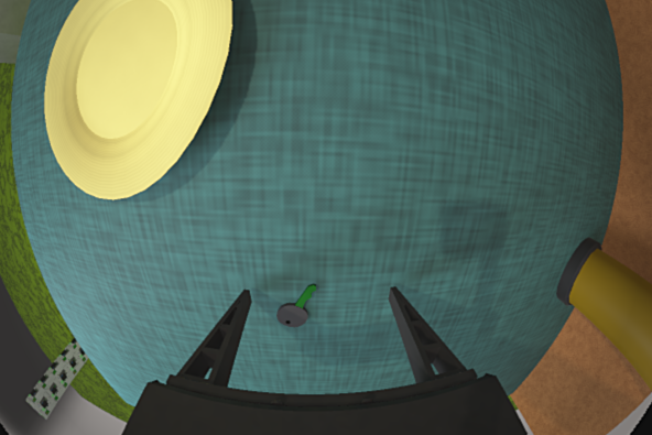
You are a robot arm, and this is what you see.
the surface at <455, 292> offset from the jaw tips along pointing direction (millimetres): 8
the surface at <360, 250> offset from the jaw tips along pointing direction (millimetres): 7
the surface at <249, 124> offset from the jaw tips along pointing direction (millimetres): 7
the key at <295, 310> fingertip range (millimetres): 22
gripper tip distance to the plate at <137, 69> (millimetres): 188
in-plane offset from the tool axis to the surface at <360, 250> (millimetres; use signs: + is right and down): [25, -31]
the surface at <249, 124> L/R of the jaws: left
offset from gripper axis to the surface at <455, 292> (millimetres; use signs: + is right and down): [108, 14]
